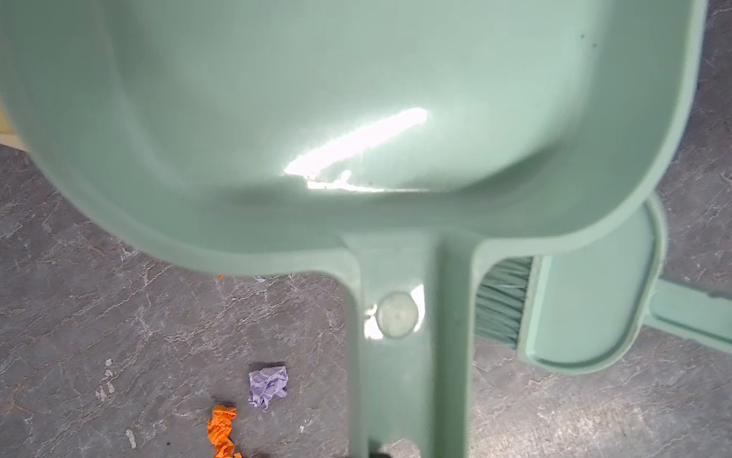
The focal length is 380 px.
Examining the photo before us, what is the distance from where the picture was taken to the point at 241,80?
0.090 m

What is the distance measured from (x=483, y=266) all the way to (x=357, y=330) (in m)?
0.029

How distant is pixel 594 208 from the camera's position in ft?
0.304

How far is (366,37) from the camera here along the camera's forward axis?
95 millimetres

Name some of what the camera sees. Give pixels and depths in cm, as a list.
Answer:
- mint-green dustpan (330,75): 9.5 cm

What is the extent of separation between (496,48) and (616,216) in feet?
0.161

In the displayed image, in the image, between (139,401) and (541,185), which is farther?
(139,401)

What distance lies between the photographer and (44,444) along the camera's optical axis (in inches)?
13.30

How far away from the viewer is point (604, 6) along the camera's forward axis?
106mm

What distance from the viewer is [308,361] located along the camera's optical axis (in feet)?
1.100

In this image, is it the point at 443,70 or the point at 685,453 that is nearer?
the point at 443,70

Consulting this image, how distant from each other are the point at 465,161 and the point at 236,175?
0.060 m

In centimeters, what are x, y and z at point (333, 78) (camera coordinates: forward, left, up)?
(9.5, 0.8, 3.3)

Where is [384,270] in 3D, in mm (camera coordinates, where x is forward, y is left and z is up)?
(82, -4, -9)

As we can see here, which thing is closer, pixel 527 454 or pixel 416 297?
pixel 416 297

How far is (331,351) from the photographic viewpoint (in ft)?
1.100

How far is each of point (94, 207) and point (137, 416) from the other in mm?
363

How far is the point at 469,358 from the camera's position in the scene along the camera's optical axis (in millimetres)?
83
